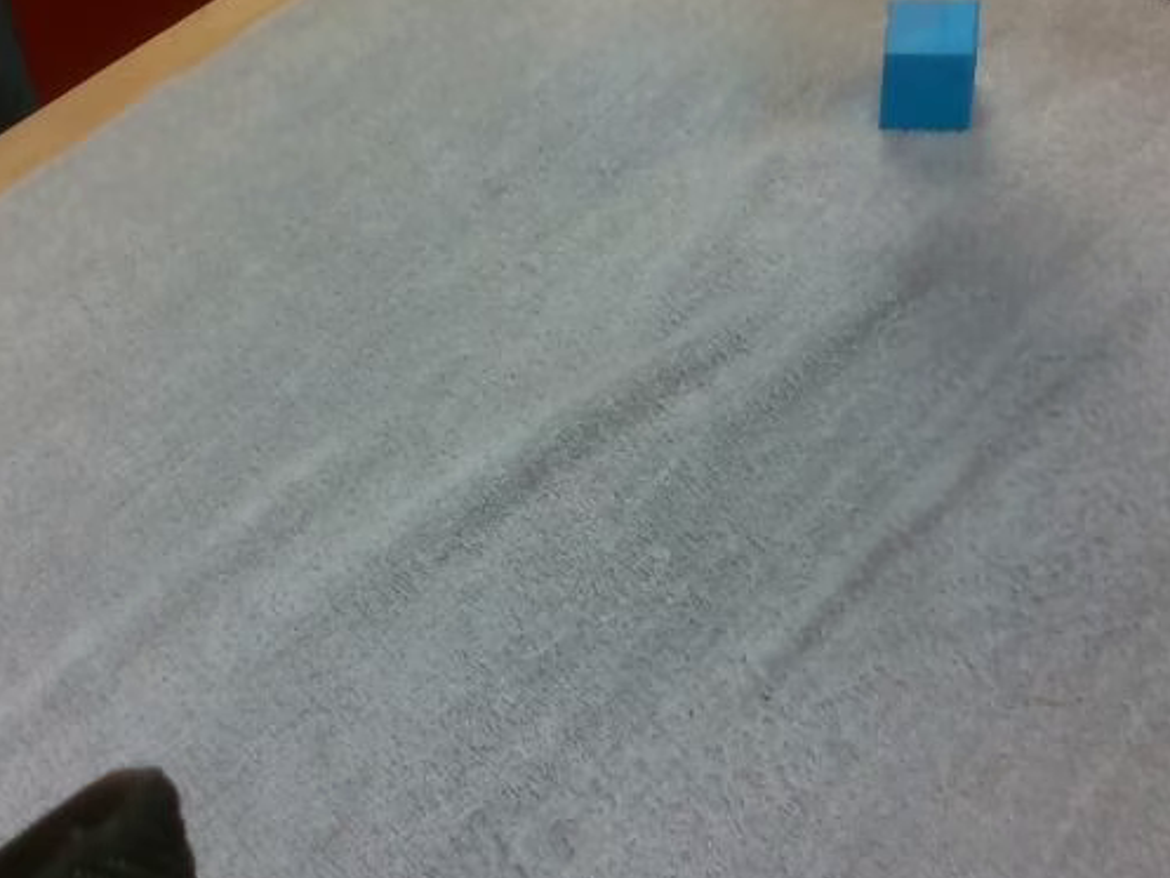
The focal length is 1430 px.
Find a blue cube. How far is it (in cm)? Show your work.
Pixel: (933, 62)
Endpoints: (883, 64), (978, 64)
Apparent size = 978 − 883 = 95 px
True size ≈ 3.9 cm
Depth = focal length × true size ÷ apparent size = 1430 × 3.9 ÷ 95 = 58.7 cm
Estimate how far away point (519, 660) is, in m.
0.486
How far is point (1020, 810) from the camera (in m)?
0.437
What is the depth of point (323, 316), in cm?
59.8
